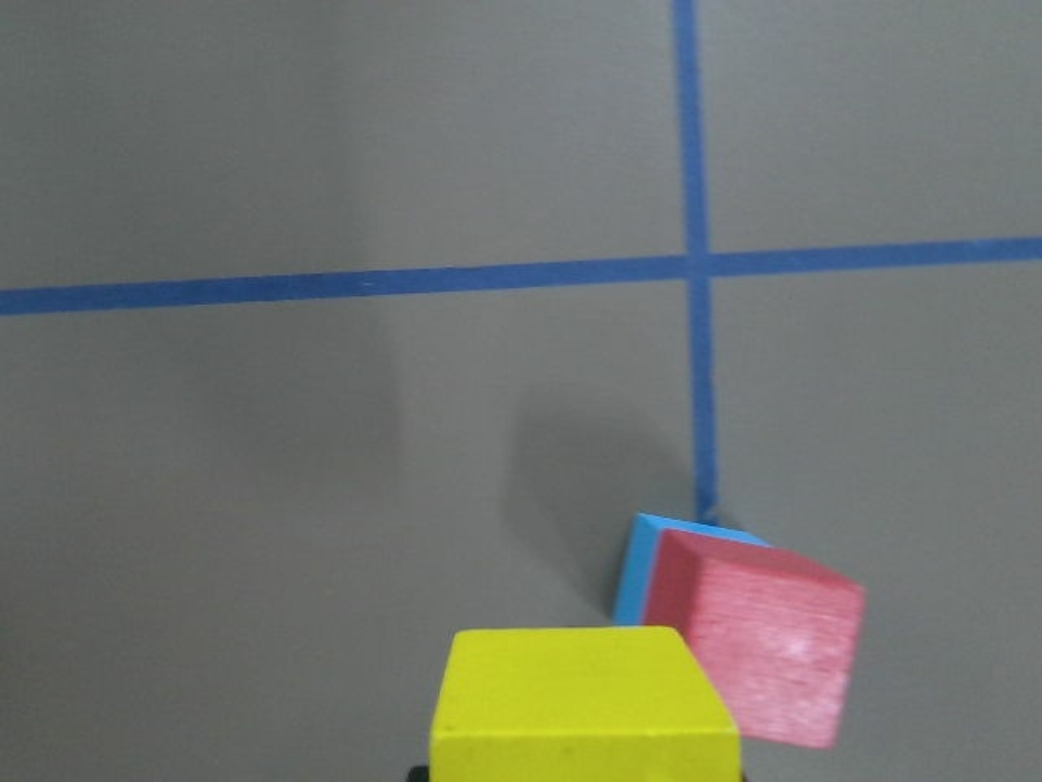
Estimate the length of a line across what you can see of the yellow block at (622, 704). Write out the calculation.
True size ≈ 5.0 cm
Edge pixels: (438, 704), (722, 704)
Apparent size = 722 - 438 = 284 px
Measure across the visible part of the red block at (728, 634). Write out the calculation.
True size ≈ 6.6 cm
Edge pixels: (646, 617), (851, 661)
Apparent size = √((851 - 646)² + (661 - 617)²) = 210 px
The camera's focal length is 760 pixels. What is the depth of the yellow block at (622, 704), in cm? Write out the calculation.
Distance = focal length × true size / apparent size = 760 × 5.0 / 284 = 13.4 cm
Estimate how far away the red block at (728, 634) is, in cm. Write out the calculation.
Distance = focal length × true size / apparent size = 760 × 6.6 / 210 = 23.9 cm
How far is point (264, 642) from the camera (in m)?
0.306
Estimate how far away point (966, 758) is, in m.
0.333
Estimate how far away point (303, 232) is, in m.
0.302
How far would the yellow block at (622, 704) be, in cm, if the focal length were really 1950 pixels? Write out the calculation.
Distance = focal length × true size / apparent size = 1950 × 5.0 / 284 = 34.3 cm
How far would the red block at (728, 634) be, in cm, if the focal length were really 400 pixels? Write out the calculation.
Distance = focal length × true size / apparent size = 400 × 6.6 / 210 = 12.6 cm
